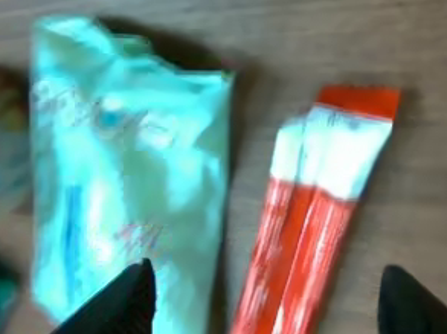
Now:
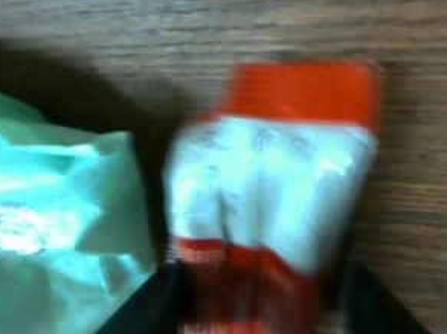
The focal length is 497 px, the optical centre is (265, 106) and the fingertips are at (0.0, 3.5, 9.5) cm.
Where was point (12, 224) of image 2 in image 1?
[157, 128]
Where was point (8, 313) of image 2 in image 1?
[142, 180]
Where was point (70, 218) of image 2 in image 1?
[194, 123]
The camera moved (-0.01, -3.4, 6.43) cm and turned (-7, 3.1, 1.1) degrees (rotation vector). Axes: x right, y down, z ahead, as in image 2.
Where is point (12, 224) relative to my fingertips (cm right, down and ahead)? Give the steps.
Same point in image 1: (157, 128)
Lens distortion: small
With the camera's turn undone = (157, 128) rotated by (7, -3.1, -1.1) degrees = (128, 69)
Parallax in y = 69 - 224 = -155 px
Pixels from centre = 69 - 106 = -37 px
Depth = (focal length * move down - pixels from centre * move ahead) / parallax = (497 * (-3.4) - (-37) * 6.43) / (-155) = (-1689.8 - (-237.91)) / (-155) = -1451.89 / (-155) = 9.4 cm
Right of the camera = (x - centre x) * depth / focal length = (12 - 265) * 9.4 / 497 = -4.8 cm
Down from the camera = (y - centre y) * depth / focal length = (224 - 106) * 9.4 / 497 = 2.2 cm
Offset = (right, down, depth) - fingertips = (-4.8, 2.2, 9.4) - (0.0, 3.5, 9.5) = (-4.8, -1.3, -0.1) cm
Would the fingertips close on that exact spot? maybe
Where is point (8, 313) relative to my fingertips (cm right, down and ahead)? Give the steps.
Same point in image 1: (142, 180)
Lens distortion: small
With the camera's turn undone = (142, 180) rotated by (7, -3.1, -1.1) degrees = (115, 122)
Parallax in y = 122 - 313 = -191 px
Pixels from centre = 122 - 106 = 16 px
Depth = (focal length * move down - pixels from centre * move ahead) / parallax = (497 * (-3.4) - 16 * 6.43) / (-191) = (-1689.8 - 102.88) / (-191) = -1792.68 / (-191) = 9.4 cm
Right of the camera = (x - centre x) * depth / focal length = (8 - 265) * 9.4 / 497 = -4.9 cm
Down from the camera = (y - centre y) * depth / focal length = (313 - 106) * 9.4 / 497 = 3.9 cm
Offset = (right, down, depth) - fingertips = (-4.9, 3.9, 9.4) - (0.0, 3.5, 9.5) = (-4.9, 0.4, -0.1) cm
Would the fingertips close on that exact spot? maybe
